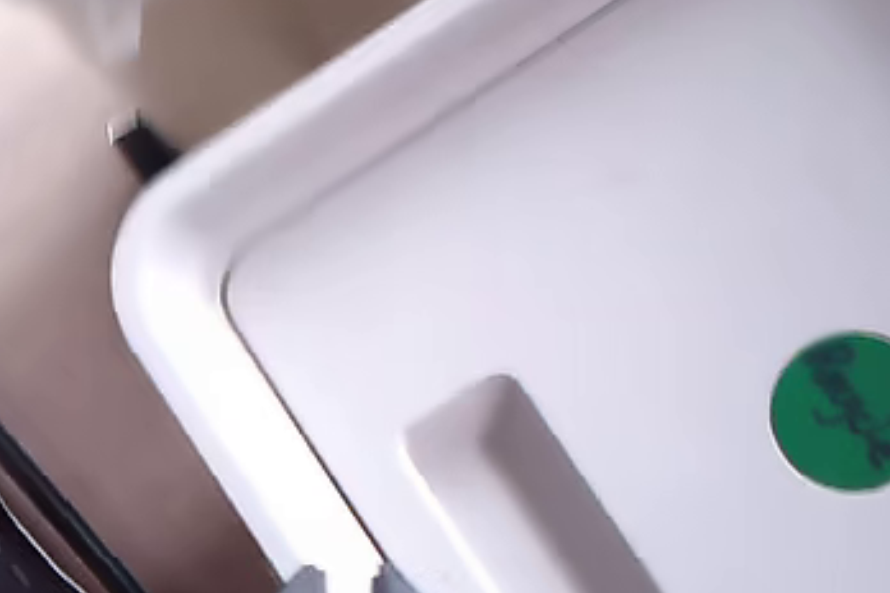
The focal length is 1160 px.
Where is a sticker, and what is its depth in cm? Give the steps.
Pixel: (852, 410)
Edge pixels: (854, 333), (854, 492)
Size in pixels = 492 − 333 = 159 px
Real size ≈ 3.5 cm
Distance from the camera = focal length × real size ÷ size in pixels = 1160 × 3.5 ÷ 159 = 25.5 cm
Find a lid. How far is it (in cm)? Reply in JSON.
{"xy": [620, 226], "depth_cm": 25.9}
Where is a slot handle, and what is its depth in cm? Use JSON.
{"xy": [569, 558], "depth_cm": 26.1}
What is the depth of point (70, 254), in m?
0.943
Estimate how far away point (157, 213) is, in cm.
23.7
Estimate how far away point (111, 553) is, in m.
0.896
